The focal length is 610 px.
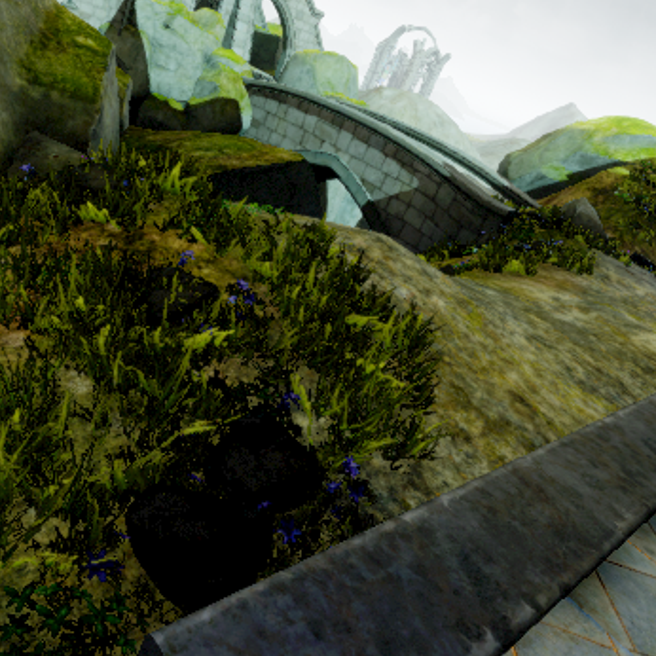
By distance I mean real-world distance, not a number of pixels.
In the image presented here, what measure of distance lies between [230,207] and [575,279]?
8630mm

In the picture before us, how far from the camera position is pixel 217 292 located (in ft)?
14.3

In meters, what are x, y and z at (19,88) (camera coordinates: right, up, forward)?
(-3.59, 2.79, 6.50)

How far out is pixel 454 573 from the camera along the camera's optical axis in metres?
3.04

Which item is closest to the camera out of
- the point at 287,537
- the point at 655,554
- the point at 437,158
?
the point at 287,537

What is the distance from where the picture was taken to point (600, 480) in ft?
14.9

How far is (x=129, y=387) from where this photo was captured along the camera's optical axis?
339cm

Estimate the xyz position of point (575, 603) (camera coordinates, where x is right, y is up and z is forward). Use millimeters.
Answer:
(1235, -1410, 3400)

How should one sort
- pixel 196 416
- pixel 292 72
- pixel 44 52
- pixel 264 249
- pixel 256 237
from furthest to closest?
pixel 292 72
pixel 44 52
pixel 256 237
pixel 264 249
pixel 196 416

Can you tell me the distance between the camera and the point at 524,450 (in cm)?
507

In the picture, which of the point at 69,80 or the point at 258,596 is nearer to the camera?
the point at 258,596

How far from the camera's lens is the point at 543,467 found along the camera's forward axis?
171 inches

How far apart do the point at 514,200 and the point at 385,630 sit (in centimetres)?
1802

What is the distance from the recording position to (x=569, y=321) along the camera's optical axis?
9.15m

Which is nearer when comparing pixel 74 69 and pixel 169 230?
pixel 169 230

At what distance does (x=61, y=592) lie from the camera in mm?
2354

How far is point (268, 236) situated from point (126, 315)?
184 cm

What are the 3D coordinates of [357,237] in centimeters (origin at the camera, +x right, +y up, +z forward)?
(27, 101, 676)

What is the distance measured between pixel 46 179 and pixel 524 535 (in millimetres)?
5167

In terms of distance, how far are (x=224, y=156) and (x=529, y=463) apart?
6.33 m

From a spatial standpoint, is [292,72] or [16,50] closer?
[16,50]

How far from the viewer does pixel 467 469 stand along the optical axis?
4.45 m

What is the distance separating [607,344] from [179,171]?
6123mm
